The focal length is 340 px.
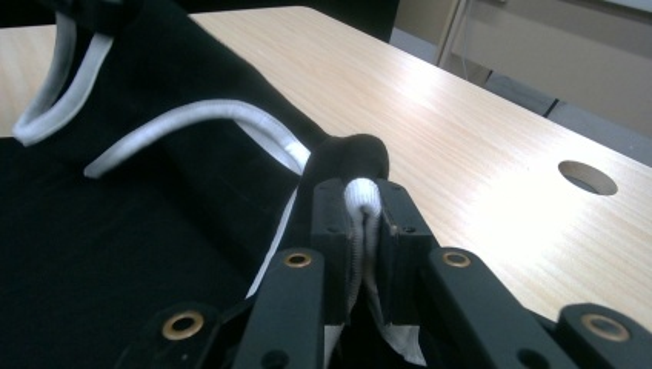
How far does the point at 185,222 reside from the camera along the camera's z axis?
210 millimetres

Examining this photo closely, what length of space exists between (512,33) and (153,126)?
1.582 metres

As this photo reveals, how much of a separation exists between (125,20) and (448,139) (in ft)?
0.880

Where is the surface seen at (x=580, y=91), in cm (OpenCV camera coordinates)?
(101.0, -36.7, 131.3)

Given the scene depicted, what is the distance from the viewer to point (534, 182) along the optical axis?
0.283 metres

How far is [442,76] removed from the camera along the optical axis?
1.391ft

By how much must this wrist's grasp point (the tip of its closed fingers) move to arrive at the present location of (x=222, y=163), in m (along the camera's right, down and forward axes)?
(-0.066, -0.018, 0.072)

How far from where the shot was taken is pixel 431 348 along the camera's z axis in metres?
0.070

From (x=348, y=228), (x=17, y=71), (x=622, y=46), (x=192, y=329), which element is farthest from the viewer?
(x=622, y=46)

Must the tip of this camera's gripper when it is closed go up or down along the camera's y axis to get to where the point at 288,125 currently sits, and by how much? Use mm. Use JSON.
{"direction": "up", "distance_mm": 38}

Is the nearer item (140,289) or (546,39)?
(140,289)

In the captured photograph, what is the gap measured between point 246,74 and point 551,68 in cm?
155.4

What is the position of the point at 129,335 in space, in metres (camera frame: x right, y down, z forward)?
(-0.095, 0.074, 0.161)

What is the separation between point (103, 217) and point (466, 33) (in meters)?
1.637

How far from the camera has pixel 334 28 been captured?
512 mm

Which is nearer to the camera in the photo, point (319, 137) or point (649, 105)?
point (319, 137)

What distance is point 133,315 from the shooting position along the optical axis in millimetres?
167

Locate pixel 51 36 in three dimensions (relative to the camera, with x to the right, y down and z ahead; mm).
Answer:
(-317, -171, 384)

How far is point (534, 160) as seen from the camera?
1.010 feet

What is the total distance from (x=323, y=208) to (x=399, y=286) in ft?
0.089

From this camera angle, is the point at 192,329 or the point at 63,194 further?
the point at 63,194

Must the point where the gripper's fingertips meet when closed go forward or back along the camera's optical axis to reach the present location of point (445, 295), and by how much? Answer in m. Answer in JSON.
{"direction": "back", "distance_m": 0.051}

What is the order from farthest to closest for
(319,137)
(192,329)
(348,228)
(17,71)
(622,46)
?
(622,46), (17,71), (319,137), (348,228), (192,329)

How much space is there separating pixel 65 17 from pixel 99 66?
0.030 meters

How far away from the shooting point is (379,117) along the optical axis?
0.331 metres

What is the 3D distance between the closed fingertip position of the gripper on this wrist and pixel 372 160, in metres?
0.041

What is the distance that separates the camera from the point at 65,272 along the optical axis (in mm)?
181
